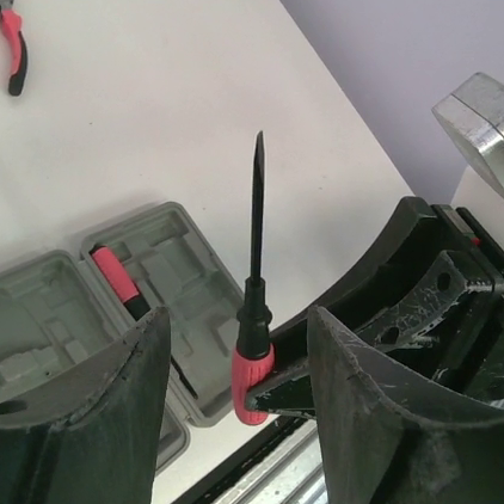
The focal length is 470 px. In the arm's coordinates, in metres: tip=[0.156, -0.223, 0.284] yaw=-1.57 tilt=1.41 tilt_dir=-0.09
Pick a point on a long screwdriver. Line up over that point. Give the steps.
Long screwdriver: pixel (253, 356)
Going straight down, the gripper lands at: (66, 440)
Offset right in the picture ≈ 0.042 m
Offset up in the picture ≈ 0.012 m
Picture right, in the arm's axes = (cos(yaw), sin(yaw)) = (cos(-1.57), sin(-1.57)) = (0.001, -1.000)
Picture up, in the arm's axes = (-sin(yaw), cos(yaw)) = (1.000, 0.001)
Move = offset right × picture right + offset up × picture up = 0.042 × (0.001, -1.000) + 0.012 × (1.000, 0.001) = (0.012, -0.042) m
Goal = tip + move = (0.156, -0.223) + (0.012, -0.042) = (0.168, -0.265) m
Distance to move = √(0.012² + (-0.042)²) = 0.044 m
Already lined up (within 0.02 m)? 0.044 ≥ 0.02, so no
